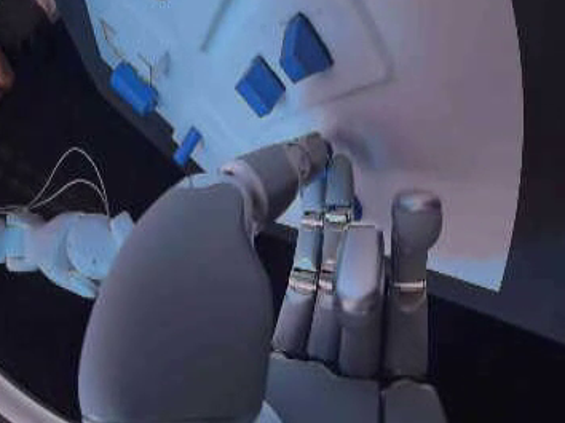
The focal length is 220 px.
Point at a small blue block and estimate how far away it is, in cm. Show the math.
Position in the image: (259, 86)
Endpoints: (246, 70), (275, 105)
Size in the image = √((275 - 246)² + (105 - 70)²) = 45 px
Real size ≈ 2.1 cm
Distance from the camera = focal length · real size / size in the image = 220 · 2.1 / 45 = 10.3 cm
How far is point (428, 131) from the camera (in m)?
0.080
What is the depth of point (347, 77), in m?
0.082
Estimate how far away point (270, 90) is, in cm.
10.7
